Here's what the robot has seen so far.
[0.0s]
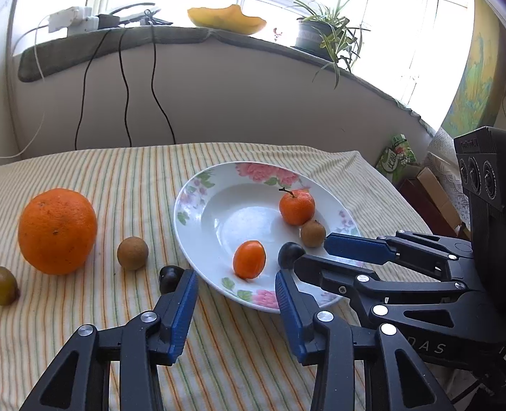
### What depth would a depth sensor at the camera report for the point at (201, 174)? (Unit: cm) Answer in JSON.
{"estimate_cm": 21.0}

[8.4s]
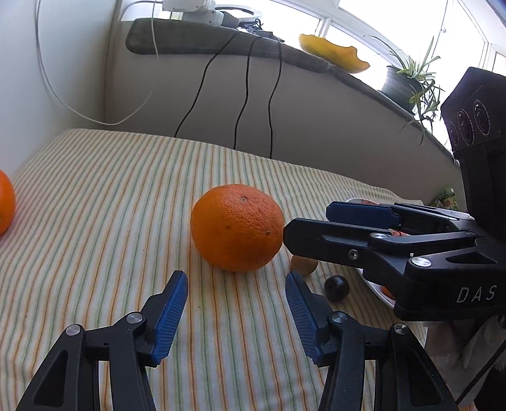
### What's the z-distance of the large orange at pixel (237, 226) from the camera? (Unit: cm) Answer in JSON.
{"estimate_cm": 14.1}

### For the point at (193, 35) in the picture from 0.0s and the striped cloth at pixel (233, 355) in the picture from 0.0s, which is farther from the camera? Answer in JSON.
{"estimate": "point at (193, 35) in the picture from 0.0s"}

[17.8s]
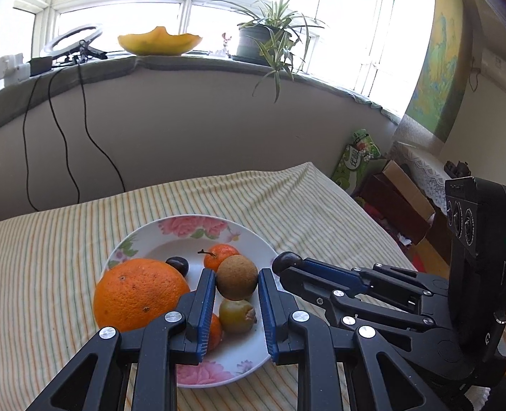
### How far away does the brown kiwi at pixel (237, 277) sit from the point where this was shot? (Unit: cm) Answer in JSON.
{"estimate_cm": 11.2}

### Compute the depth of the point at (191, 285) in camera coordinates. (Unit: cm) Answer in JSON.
{"estimate_cm": 20.0}

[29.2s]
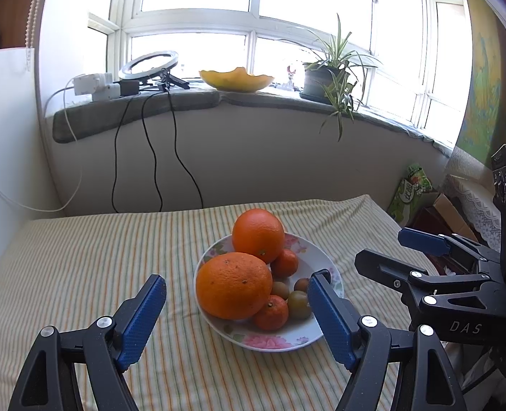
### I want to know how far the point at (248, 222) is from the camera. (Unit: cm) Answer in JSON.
{"estimate_cm": 24.2}

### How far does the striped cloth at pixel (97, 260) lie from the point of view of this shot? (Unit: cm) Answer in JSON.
{"estimate_cm": 25.2}

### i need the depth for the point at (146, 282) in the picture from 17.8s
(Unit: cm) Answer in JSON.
{"estimate_cm": 11.7}

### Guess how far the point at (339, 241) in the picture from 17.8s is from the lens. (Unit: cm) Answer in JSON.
{"estimate_cm": 30.8}

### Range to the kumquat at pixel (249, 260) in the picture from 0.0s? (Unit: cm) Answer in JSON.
{"estimate_cm": 15.0}

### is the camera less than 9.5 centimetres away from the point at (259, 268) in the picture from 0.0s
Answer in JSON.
{"estimate": false}

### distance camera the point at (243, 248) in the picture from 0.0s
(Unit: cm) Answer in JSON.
{"estimate_cm": 15.3}

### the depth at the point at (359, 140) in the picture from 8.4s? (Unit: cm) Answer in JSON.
{"estimate_cm": 51.1}

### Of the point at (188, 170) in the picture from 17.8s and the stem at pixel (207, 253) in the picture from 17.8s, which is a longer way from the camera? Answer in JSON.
{"estimate": "point at (188, 170) in the picture from 17.8s"}

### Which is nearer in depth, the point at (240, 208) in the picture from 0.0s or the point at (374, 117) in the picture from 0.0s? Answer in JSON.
{"estimate": "point at (240, 208) in the picture from 0.0s"}

